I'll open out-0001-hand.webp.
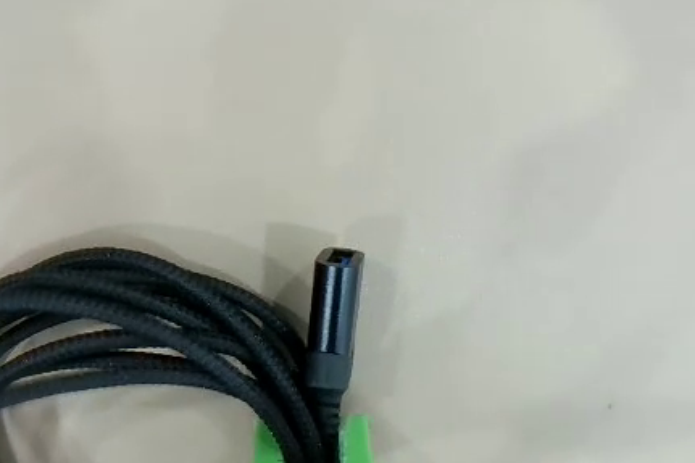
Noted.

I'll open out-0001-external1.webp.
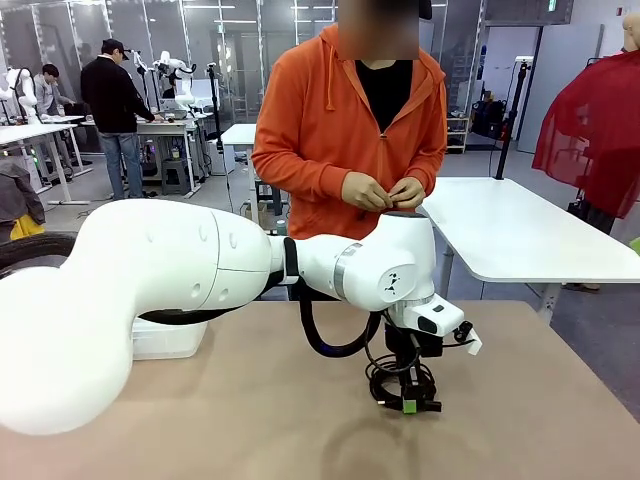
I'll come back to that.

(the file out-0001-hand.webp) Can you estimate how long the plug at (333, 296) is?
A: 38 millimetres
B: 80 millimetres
A
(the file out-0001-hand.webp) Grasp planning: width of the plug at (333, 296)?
10 millimetres
